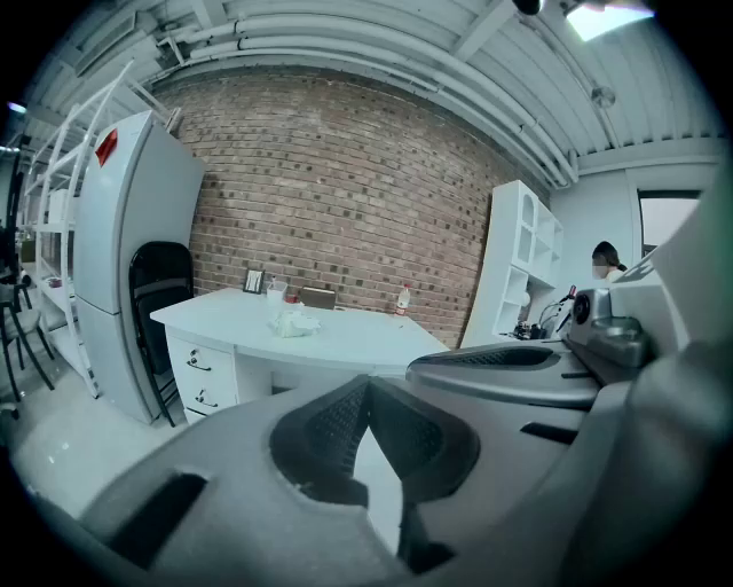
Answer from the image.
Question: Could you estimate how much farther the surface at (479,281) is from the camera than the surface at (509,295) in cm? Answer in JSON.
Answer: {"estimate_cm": 26}

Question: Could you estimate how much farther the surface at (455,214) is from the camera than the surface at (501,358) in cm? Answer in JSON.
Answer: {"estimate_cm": 107}

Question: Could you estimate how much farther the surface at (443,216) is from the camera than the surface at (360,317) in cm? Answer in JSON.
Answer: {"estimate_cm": 19}

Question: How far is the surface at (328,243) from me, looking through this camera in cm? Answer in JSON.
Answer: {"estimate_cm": 101}

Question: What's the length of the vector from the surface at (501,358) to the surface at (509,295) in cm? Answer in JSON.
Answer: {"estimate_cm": 134}

